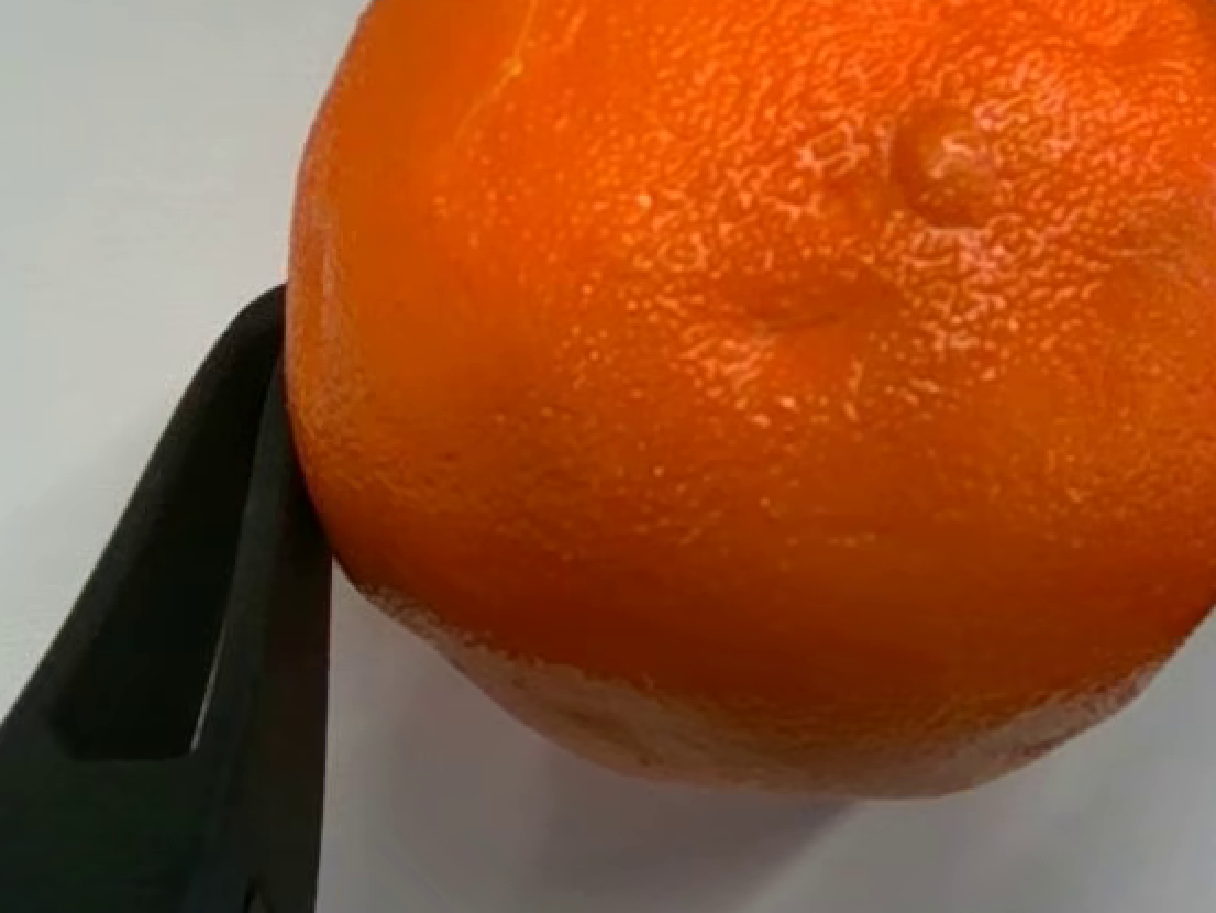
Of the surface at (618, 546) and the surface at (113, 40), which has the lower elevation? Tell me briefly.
It's the surface at (113, 40).
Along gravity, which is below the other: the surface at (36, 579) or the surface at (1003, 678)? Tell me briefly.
The surface at (36, 579) is lower.
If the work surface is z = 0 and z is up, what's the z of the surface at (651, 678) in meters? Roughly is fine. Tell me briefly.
It's 0.07 m up.
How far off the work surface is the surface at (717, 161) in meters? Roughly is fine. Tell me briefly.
It's 0.08 m up.
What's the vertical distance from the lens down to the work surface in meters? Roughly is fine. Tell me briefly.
It's 0.15 m up.
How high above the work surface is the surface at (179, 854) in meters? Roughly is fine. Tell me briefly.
Its height is 0.07 m.
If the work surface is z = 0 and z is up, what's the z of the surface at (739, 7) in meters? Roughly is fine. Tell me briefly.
It's 0.08 m up.
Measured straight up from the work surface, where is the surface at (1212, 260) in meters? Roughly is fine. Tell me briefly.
Its height is 0.08 m.
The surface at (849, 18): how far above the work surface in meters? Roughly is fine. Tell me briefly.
Its height is 0.09 m.
